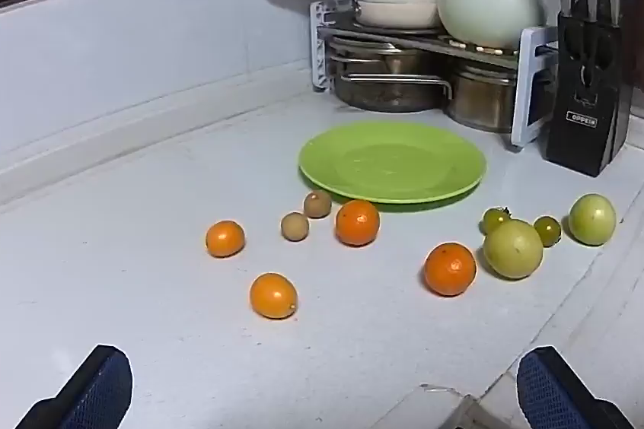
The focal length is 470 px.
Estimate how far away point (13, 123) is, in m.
0.520
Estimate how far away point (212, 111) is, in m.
0.714
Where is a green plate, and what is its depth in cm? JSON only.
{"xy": [390, 162], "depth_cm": 56.9}
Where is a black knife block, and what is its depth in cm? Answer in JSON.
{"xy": [589, 120], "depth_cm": 51.2}
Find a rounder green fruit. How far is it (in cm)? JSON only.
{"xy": [594, 217], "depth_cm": 39.2}
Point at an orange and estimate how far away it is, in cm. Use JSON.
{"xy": [450, 268], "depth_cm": 35.0}
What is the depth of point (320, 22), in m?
0.761
